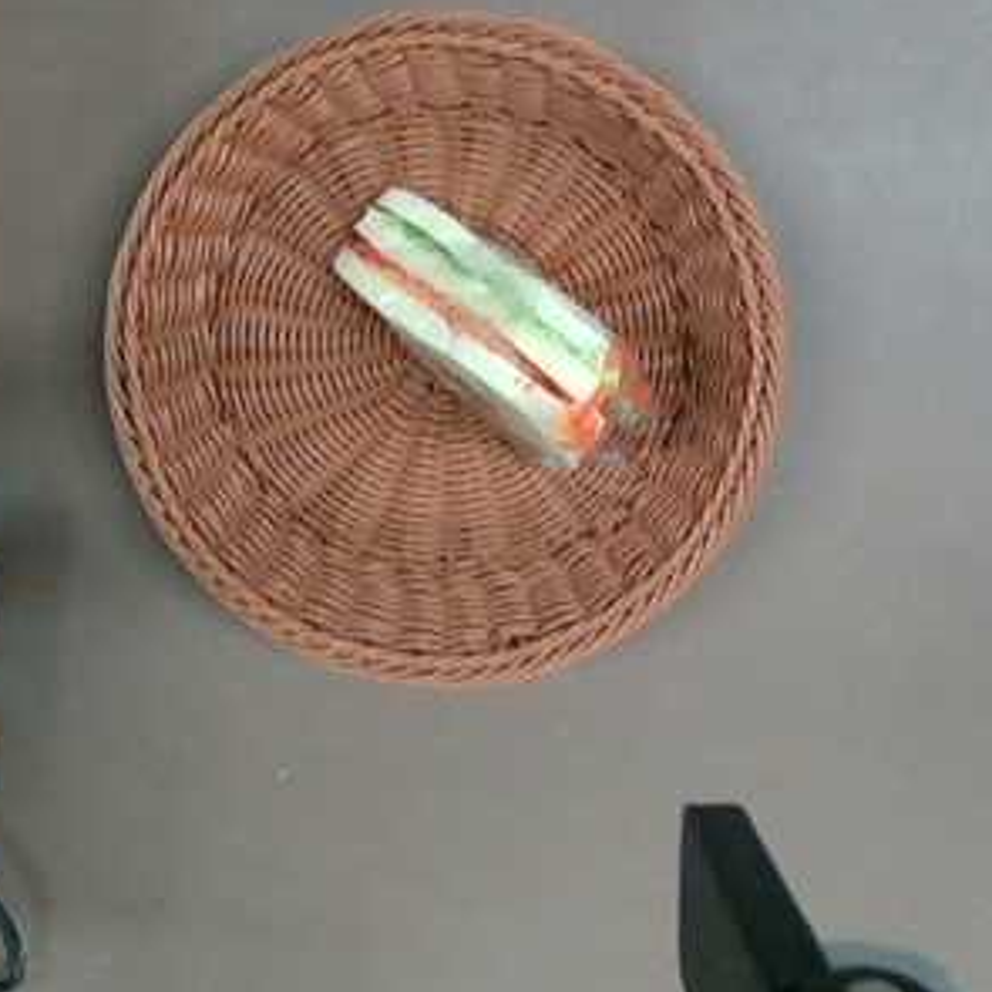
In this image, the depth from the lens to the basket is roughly 61.2 cm.
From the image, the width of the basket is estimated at 29.1 cm.
